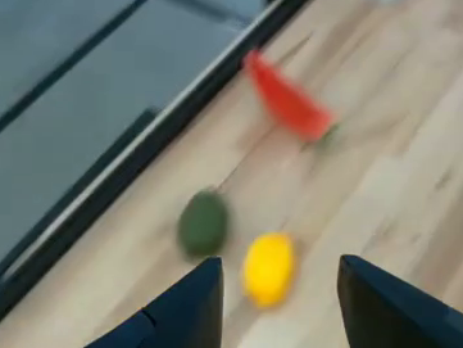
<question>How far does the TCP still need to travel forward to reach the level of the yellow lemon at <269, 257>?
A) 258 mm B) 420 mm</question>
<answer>A</answer>
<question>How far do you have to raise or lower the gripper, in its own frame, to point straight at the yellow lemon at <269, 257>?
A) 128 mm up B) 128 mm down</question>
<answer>B</answer>
